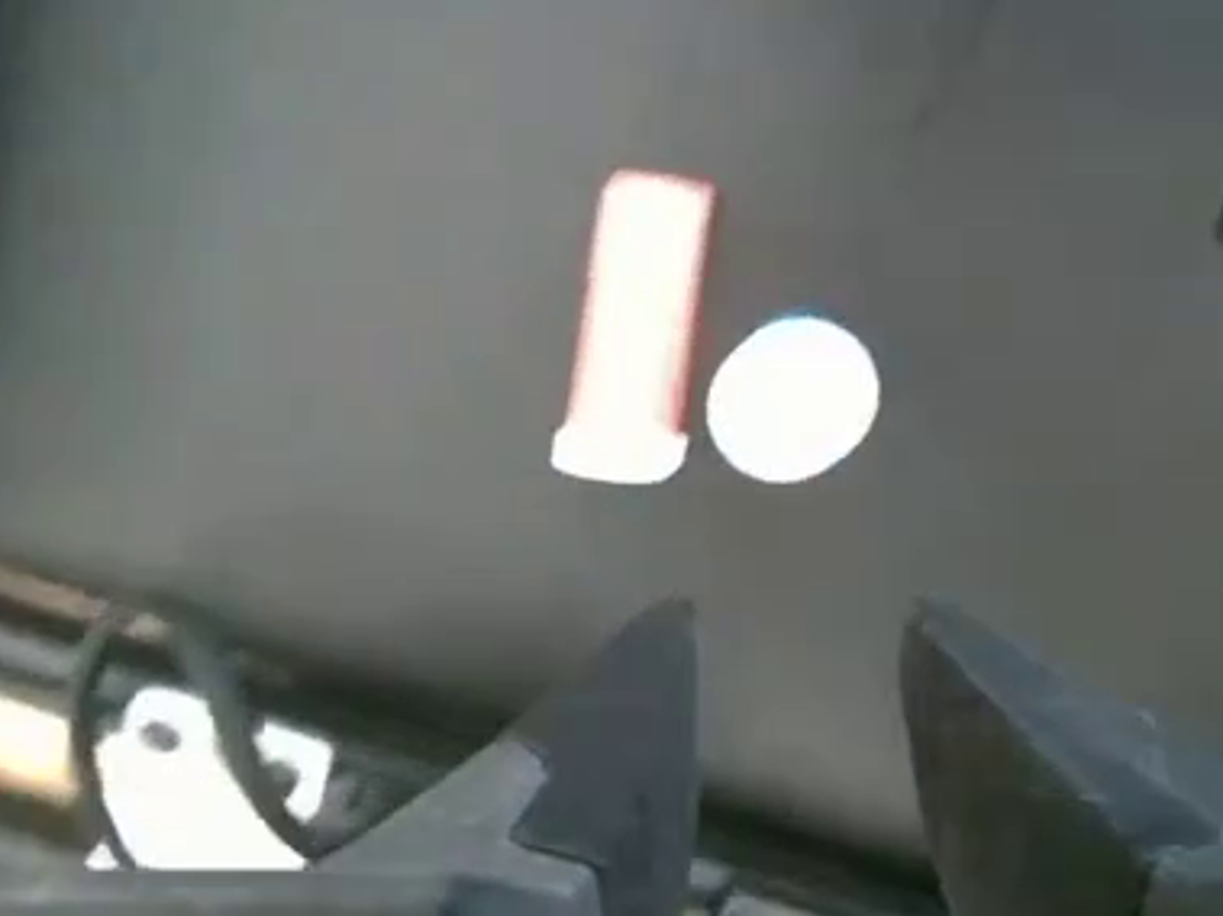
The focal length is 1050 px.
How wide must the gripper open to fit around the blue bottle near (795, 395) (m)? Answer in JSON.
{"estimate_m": 0.033}
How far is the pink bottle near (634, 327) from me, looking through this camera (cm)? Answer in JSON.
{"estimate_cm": 22.4}
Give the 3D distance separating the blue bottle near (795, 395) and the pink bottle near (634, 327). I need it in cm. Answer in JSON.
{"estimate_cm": 5.2}
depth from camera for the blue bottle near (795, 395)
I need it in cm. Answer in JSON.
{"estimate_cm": 18.6}
